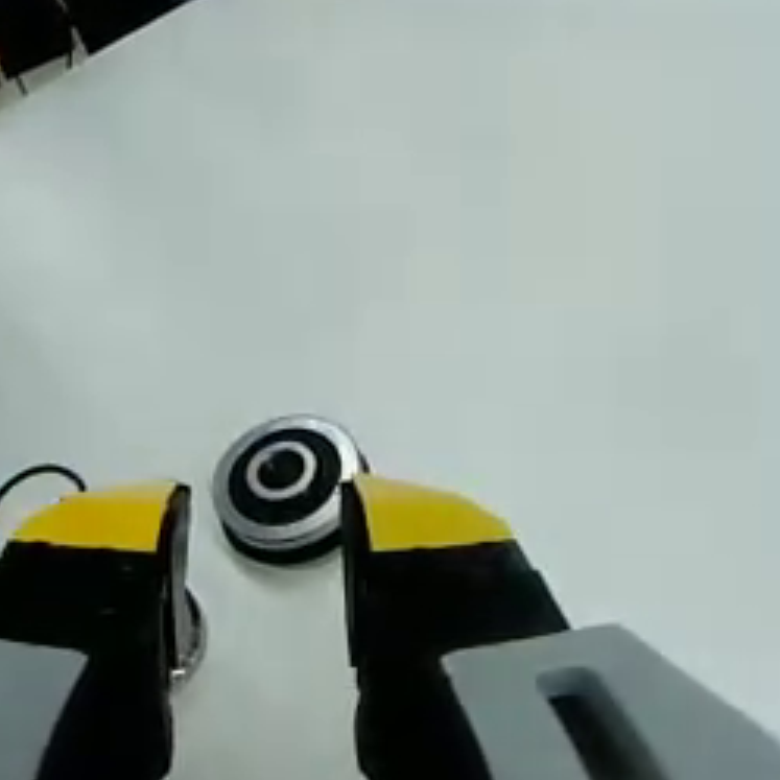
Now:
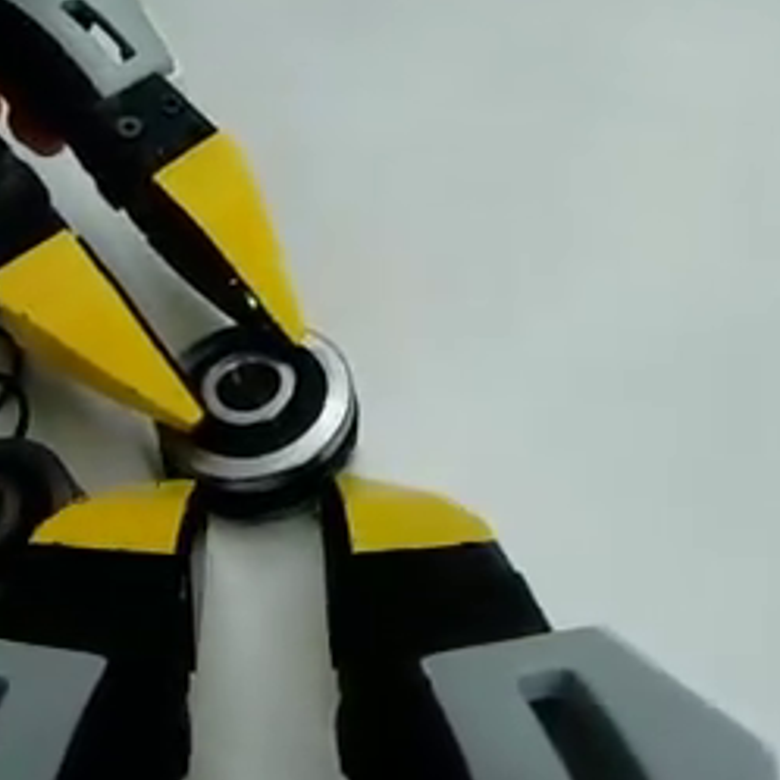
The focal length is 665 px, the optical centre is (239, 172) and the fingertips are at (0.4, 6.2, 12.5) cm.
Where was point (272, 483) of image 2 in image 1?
[301, 542]
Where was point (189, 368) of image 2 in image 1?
[233, 462]
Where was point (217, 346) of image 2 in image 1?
[253, 440]
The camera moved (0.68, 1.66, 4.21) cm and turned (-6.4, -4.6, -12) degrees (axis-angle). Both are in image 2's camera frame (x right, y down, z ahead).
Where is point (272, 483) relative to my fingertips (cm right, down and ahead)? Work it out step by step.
In image 1: (301, 542)
Lens distortion: too large to triangulate
Estimated depth ≈ 11.6 cm
Right of the camera ≈ 0.6 cm
Down from the camera ≈ 5.9 cm
From the fingertips = (right, down, depth) - fingertips = (0.6, 5.9, 11.6) - (0.4, 6.2, 12.5) = (0.2, -0.3, -0.9) cm
Between the fingers? yes
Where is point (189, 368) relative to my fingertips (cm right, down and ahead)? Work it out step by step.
In image 1: (233, 462)
Lens distortion: too large to triangulate
Estimated depth ≈ 13.4 cm
Right of the camera ≈ -1.0 cm
Down from the camera ≈ 4.1 cm
From the fingertips = (right, down, depth) - fingertips = (-1.0, 4.1, 13.4) - (0.4, 6.2, 12.5) = (-1.4, -2.1, 0.9) cm
Between the fingers? no
